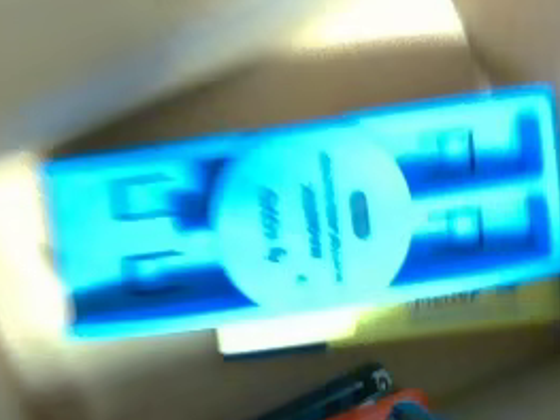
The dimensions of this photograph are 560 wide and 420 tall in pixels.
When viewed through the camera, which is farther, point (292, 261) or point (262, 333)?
point (262, 333)

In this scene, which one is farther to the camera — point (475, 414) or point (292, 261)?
point (475, 414)

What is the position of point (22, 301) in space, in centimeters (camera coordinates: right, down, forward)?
(-8.5, 3.0, 21.8)

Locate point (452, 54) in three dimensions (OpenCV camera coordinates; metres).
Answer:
(0.055, -0.051, 0.237)

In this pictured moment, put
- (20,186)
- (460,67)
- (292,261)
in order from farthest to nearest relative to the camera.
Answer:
(460,67), (20,186), (292,261)

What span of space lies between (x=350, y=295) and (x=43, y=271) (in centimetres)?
9.9

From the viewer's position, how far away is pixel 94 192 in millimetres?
191

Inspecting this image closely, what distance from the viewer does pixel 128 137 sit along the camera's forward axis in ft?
0.726

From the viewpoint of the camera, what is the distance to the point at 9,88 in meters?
0.212

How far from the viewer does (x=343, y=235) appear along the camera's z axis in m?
0.192

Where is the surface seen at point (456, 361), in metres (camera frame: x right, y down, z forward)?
(0.057, 0.050, 0.243)

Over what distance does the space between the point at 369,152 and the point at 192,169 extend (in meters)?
0.048

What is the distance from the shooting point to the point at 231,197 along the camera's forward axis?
18.8 cm

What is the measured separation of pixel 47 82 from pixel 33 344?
8.6 cm

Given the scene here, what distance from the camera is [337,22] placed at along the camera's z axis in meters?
0.230

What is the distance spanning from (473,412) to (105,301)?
11.9 cm

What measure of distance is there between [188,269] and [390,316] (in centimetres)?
6.6

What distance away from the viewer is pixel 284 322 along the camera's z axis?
21.5 cm

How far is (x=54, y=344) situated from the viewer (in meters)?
0.220

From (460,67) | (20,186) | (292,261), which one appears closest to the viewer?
(292,261)

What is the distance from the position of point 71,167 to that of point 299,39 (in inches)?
3.43

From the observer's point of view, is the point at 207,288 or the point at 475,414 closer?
the point at 207,288

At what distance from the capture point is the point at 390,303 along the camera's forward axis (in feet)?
0.720
